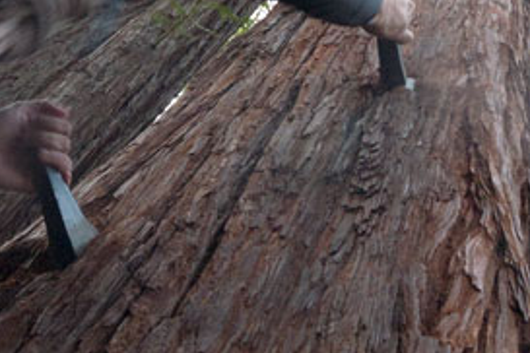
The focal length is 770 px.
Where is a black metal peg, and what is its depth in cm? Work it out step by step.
Position in the image: (63, 218)
Endpoints: (47, 167), (72, 260)
Apparent size = √((72 − 47)² + (260 − 167)²) = 96 px
True size ≈ 13.0 cm
Distance = focal length × true size / apparent size = 770 × 13.0 / 96 = 104.3 cm
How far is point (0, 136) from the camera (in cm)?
119.4
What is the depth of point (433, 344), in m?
0.842
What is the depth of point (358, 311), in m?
0.882
